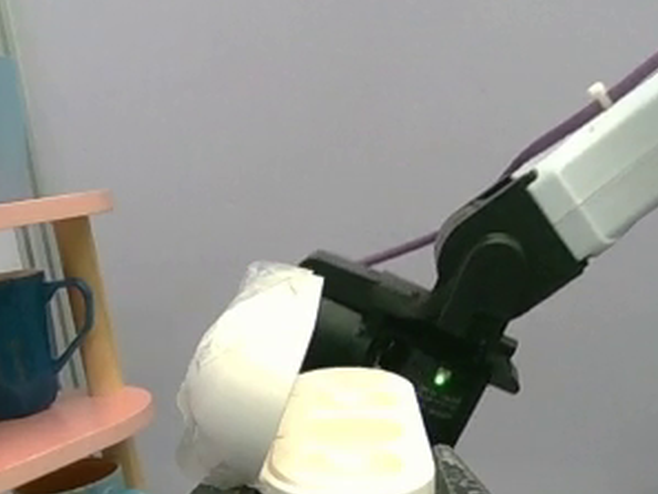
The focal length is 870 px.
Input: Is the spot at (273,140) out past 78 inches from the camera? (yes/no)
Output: No
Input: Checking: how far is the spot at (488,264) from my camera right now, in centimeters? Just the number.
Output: 42.4
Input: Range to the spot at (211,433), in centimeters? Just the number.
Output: 11.1
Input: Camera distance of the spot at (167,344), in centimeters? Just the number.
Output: 96.5
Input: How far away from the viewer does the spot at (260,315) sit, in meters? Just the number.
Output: 0.121
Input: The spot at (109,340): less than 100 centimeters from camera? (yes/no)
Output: Yes
